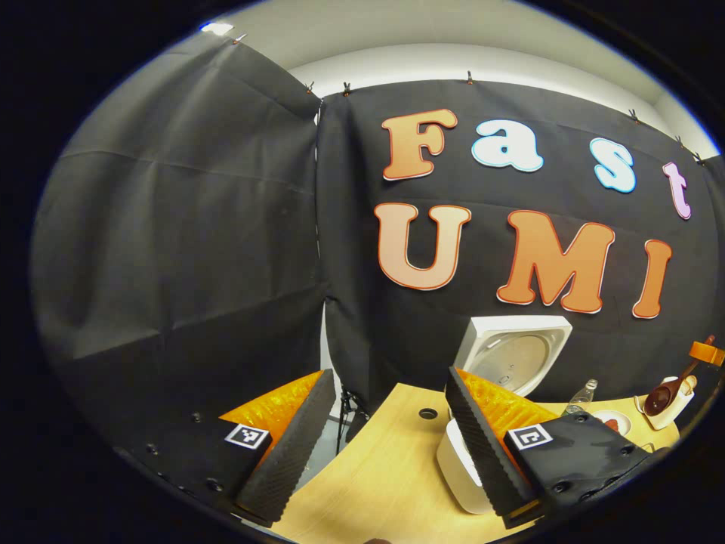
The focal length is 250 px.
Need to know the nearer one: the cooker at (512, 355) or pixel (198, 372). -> Pretty sure it's the cooker at (512, 355).
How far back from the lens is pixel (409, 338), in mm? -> I'd say 849mm.
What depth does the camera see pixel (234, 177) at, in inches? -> I'd estimate 21.4in.
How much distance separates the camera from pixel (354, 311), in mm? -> Its depth is about 969mm.
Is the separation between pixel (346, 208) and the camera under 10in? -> no
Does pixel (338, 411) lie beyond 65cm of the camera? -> yes
